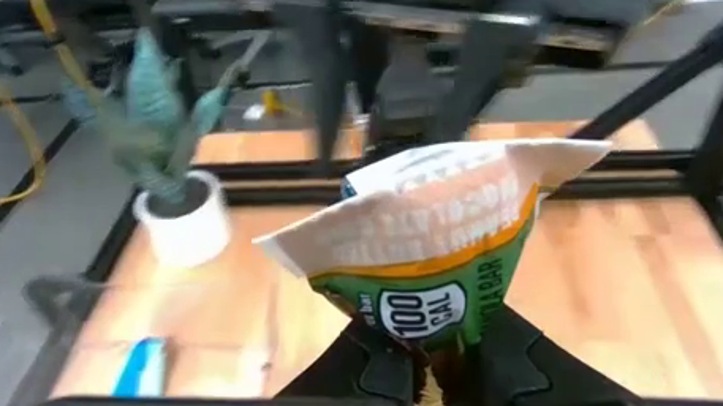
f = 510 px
**Question:** The granola bar at (432, 239) — depth?
**Answer:** 2.8 inches

**Question:** The surface at (552, 378) — depth?
**Answer:** 2.4 inches

**Question:** The surface at (646, 182) — depth?
**Answer:** 25.7 inches

**Question:** The surface at (562, 324) — depth?
**Answer:** 20.5 inches

**Question:** The surface at (350, 15) — depth?
**Answer:** 8.9 inches

**Question:** The surface at (19, 395) — depth?
**Answer:** 18.9 inches

**Question:** Taking the surface at (427, 157) as the closer one, how much farther is the surface at (325, 51)?
**Answer:** 6.0 inches

**Question:** How far from the granola bar at (432, 239) is the surface at (552, 378)?
**Answer:** 0.9 inches

